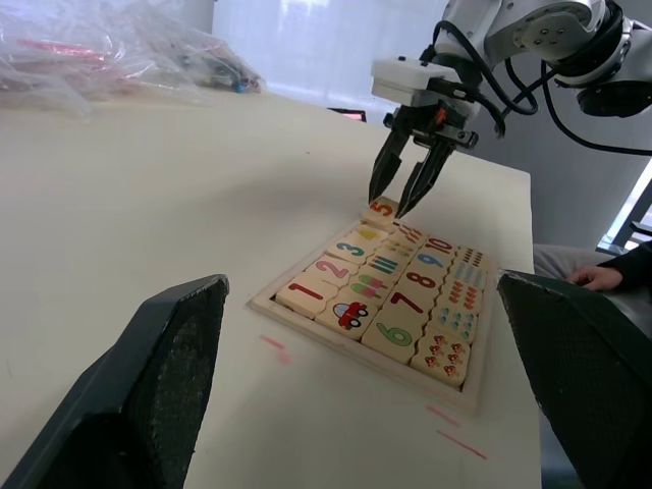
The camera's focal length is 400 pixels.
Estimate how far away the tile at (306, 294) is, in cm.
24.5
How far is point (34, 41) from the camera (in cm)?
44.1
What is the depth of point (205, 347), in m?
0.086
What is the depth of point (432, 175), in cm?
35.1
